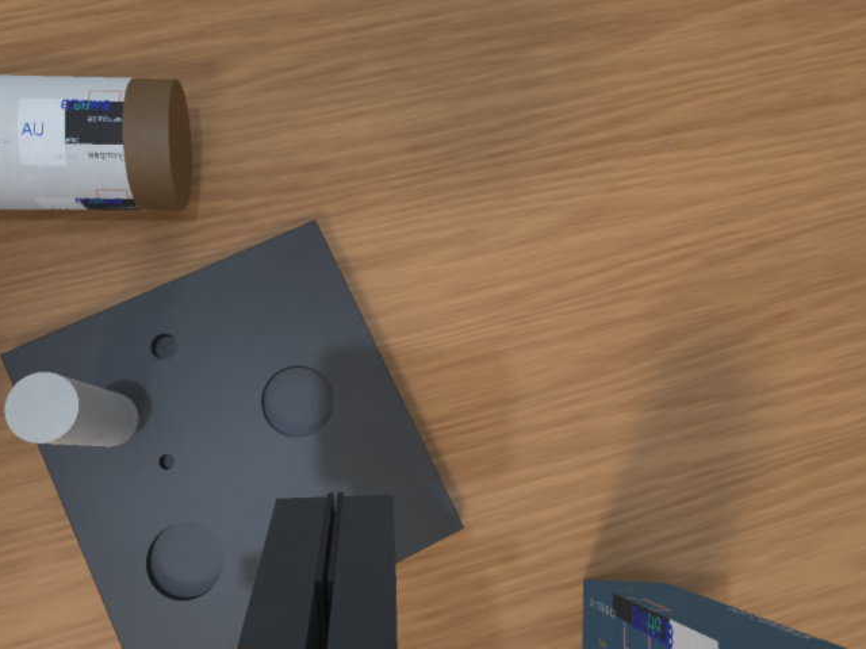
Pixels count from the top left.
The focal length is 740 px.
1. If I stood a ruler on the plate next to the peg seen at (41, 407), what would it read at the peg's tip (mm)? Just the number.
67
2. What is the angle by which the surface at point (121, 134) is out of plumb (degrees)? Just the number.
75
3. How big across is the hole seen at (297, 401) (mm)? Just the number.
27
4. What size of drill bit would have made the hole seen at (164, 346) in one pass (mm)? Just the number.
10
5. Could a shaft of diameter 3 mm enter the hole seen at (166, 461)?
Yes.
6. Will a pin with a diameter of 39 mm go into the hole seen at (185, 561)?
No.
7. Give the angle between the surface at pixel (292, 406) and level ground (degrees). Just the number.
0
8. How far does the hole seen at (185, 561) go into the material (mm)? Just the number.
7
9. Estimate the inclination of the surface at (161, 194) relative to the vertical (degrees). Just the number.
20
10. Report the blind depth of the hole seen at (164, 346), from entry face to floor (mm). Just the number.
7
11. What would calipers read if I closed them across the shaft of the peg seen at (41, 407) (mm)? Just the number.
19
